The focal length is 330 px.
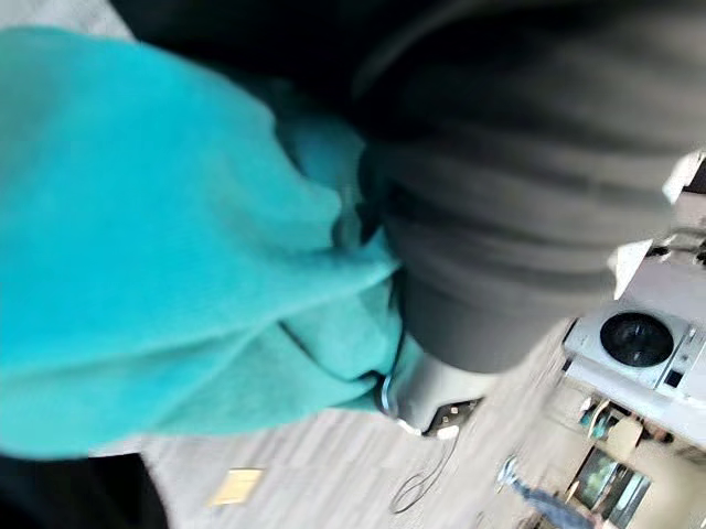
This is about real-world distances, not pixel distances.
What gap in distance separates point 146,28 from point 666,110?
7.69 inches

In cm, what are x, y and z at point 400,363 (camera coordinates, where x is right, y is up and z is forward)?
(1.9, -4.4, 16.7)

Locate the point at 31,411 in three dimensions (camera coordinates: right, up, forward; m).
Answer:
(-0.073, -0.030, 0.073)

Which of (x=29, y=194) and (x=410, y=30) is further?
(x=410, y=30)

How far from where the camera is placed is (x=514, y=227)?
0.266 ft

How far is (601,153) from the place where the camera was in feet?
0.323

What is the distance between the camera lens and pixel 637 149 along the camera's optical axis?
0.099 metres

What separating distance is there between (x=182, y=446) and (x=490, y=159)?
102.7 cm

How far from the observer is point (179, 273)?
0.086 m

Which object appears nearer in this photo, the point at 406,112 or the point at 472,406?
the point at 406,112

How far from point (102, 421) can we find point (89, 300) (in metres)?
0.032

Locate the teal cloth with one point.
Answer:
(166,244)

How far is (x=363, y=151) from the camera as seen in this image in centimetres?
13.1

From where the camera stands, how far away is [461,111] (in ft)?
0.273

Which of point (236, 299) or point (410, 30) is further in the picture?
point (410, 30)

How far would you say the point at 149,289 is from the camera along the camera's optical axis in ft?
0.290

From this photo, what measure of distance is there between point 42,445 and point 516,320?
127 mm

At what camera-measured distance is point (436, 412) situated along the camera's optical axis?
0.178 m
